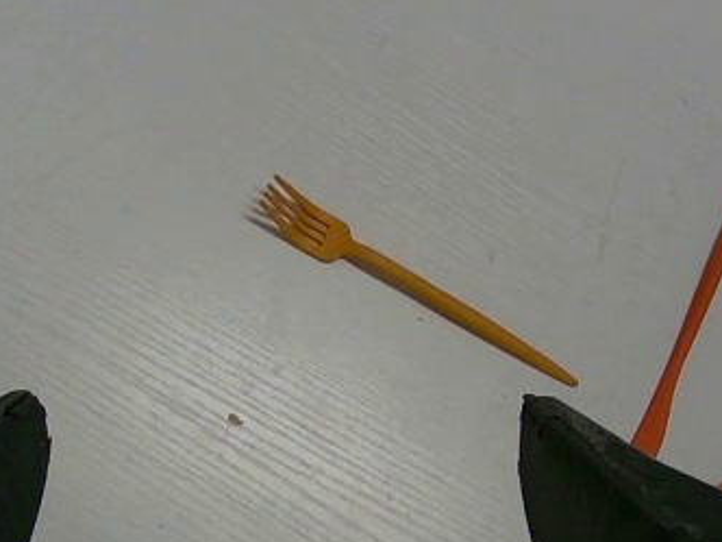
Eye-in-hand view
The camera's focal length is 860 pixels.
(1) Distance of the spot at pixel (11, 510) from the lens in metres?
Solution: 0.128
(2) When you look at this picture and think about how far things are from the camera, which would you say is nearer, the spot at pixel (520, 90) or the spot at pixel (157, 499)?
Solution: spot at pixel (157, 499)
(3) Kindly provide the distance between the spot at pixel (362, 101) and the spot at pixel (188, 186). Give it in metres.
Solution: 0.102
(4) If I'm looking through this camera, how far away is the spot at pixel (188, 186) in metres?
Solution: 0.393
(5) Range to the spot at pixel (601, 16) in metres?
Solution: 0.501
